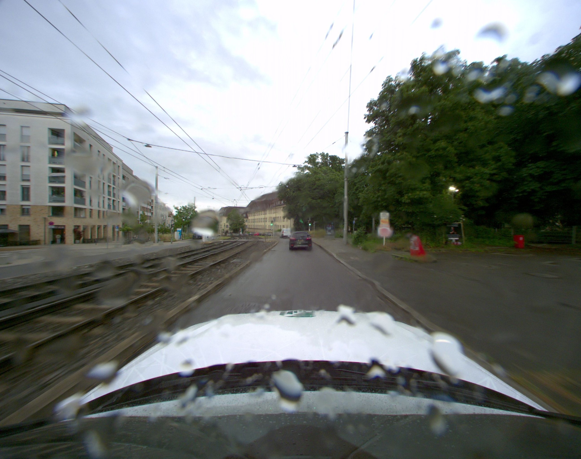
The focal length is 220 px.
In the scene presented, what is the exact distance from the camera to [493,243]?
46.6 ft

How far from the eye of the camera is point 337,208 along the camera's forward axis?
4938 cm

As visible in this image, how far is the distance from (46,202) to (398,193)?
1889 inches

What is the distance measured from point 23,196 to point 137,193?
41.6m

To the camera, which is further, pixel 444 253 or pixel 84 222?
pixel 84 222

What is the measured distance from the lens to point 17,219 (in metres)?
32.3

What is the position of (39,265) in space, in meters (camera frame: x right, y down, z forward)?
(-13.57, 1.98, 11.55)

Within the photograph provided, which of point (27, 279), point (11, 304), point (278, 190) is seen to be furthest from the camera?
point (278, 190)

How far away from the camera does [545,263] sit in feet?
27.2

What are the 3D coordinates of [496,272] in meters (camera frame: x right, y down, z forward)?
(6.57, 1.41, 7.05)

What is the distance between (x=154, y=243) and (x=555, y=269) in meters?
36.1

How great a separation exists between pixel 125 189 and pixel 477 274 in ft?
247

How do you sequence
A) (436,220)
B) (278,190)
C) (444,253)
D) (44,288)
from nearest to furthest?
(44,288) < (444,253) < (436,220) < (278,190)

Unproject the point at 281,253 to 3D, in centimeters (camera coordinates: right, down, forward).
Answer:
(-81, 158, 1363)

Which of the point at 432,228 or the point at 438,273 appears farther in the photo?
the point at 432,228

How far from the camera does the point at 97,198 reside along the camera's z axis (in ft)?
141

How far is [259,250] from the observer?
15.2 meters

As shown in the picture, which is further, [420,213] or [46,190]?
[46,190]

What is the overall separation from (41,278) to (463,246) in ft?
67.0

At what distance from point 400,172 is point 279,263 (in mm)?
9187

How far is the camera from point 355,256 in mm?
11495

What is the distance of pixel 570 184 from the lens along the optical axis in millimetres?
11845

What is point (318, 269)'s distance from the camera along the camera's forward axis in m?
8.27
